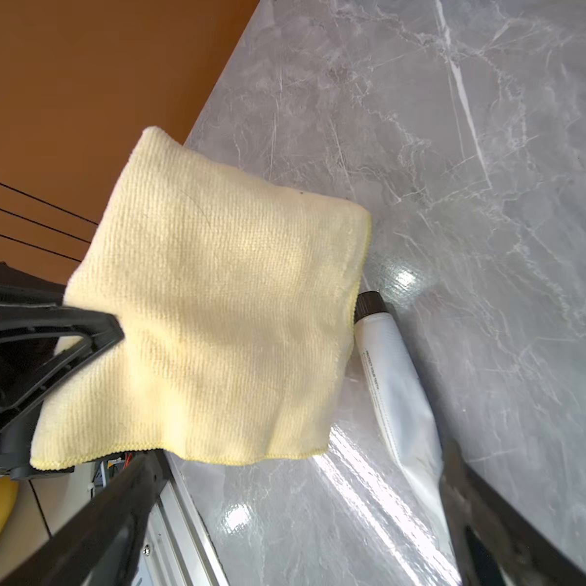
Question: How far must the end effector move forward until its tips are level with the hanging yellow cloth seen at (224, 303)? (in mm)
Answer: 90

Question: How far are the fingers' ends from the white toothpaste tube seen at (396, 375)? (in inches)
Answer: 6.3

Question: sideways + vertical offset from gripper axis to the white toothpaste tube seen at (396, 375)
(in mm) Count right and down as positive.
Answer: [71, 72]

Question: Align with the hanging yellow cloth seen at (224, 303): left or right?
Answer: left

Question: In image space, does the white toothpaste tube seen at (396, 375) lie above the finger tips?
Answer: yes

